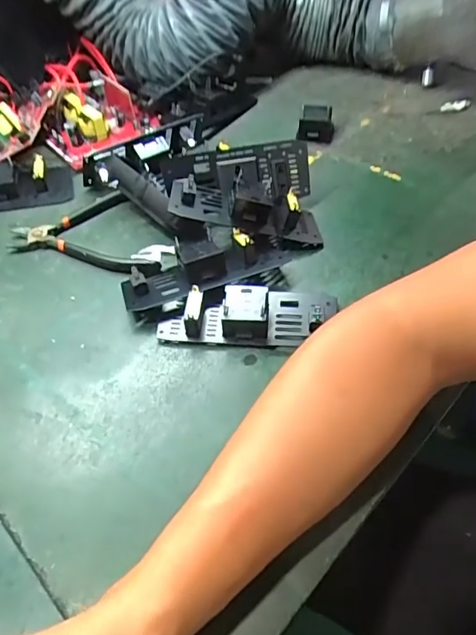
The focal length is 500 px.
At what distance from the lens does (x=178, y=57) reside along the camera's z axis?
57.5 cm

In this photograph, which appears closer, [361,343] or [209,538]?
[209,538]

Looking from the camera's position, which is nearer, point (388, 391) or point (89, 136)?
point (388, 391)

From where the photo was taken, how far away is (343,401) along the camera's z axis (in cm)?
27.0

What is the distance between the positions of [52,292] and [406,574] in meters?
0.383

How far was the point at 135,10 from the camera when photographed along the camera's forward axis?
0.573 m

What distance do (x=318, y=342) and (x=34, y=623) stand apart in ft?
0.727

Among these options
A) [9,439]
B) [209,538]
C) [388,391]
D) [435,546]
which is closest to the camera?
[209,538]

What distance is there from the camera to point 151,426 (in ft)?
1.145

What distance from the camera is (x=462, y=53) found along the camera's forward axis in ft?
2.016

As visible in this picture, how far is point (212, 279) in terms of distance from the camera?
420 mm

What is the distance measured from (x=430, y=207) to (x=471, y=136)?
153 mm

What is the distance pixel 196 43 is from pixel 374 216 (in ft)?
0.948

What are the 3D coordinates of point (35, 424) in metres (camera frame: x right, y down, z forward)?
(-0.142, 0.075, 0.349)

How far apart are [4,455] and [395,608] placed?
12.90 inches

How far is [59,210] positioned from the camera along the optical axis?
51.5 cm

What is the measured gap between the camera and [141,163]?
1.647ft

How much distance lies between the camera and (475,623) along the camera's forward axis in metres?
0.395

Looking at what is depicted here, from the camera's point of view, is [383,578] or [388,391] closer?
[388,391]

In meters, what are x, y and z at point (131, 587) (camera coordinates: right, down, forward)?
(-0.049, 0.124, 0.230)

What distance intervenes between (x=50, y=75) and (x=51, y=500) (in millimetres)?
500

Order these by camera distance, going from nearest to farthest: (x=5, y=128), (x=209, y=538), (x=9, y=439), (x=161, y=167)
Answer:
(x=209, y=538) → (x=9, y=439) → (x=161, y=167) → (x=5, y=128)

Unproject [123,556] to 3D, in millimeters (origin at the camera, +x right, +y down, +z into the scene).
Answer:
(-67, 140, 295)
